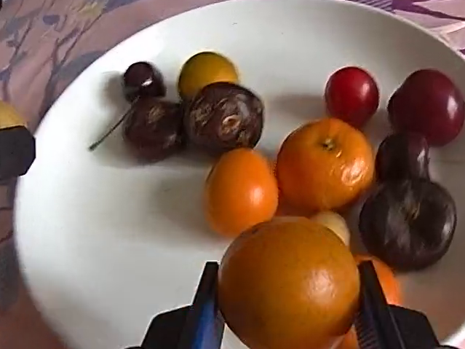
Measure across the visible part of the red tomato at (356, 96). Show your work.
Real size ≈ 3.0 cm
Edge pixels: (326, 83), (377, 106)
Size in the image = √((377 - 326)² + (106 - 83)²) = 56 px
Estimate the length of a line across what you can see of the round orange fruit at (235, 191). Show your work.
Real size ≈ 3.3 cm
Edge pixels: (204, 202), (275, 179)
Size in the image = √((275 - 204)² + (202 - 179)²) = 75 px
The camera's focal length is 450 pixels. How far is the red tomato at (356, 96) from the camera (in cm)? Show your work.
Distance from the camera = focal length · real size / size in the image = 450 · 3.0 / 56 = 24.1 cm
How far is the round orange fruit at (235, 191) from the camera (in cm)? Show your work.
Distance from the camera = focal length · real size / size in the image = 450 · 3.3 / 75 = 19.8 cm
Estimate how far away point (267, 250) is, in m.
0.106
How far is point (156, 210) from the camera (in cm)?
22.3
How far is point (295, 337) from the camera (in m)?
0.101
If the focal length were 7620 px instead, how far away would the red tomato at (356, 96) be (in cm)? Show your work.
Distance from the camera = focal length · real size / size in the image = 7620 · 3.0 / 56 = 408.2 cm
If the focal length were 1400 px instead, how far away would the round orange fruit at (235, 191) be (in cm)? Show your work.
Distance from the camera = focal length · real size / size in the image = 1400 · 3.3 / 75 = 61.6 cm
